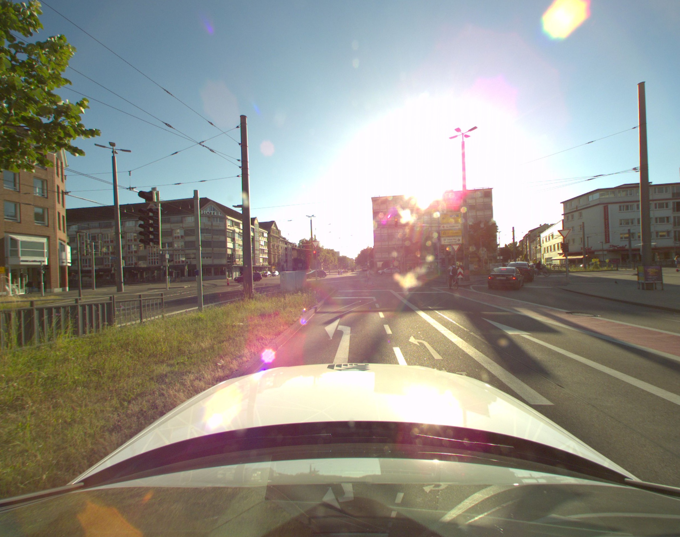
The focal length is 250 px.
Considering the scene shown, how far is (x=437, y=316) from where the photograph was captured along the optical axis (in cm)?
785

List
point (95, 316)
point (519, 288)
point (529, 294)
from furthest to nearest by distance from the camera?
point (519, 288) > point (529, 294) > point (95, 316)

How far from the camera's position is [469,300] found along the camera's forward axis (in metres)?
11.3

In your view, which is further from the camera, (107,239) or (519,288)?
(107,239)

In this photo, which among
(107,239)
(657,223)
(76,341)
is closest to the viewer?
(76,341)

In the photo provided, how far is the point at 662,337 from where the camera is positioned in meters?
5.33

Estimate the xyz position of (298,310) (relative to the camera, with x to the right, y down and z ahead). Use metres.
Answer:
(-1.51, 1.41, 8.39)

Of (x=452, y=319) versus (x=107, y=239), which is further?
(x=107, y=239)

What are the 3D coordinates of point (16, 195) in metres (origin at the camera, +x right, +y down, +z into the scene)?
(-34.69, -7.45, 26.88)

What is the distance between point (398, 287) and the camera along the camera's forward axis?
1903 centimetres

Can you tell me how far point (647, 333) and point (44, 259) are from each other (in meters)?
46.6

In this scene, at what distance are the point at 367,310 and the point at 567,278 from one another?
81.6 ft

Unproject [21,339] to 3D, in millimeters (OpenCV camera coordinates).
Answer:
(-4514, 1001, 3558)

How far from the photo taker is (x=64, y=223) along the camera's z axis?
3380 centimetres

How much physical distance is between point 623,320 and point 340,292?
1202cm

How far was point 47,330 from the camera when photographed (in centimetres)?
401

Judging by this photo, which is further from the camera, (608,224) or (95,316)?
(608,224)

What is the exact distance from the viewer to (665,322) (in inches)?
263

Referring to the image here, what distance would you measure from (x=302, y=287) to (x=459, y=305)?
8.32 metres

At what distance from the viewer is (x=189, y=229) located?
61997 mm

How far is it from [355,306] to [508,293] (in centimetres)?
921

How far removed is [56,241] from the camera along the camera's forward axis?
99.1ft

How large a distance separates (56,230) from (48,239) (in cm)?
130
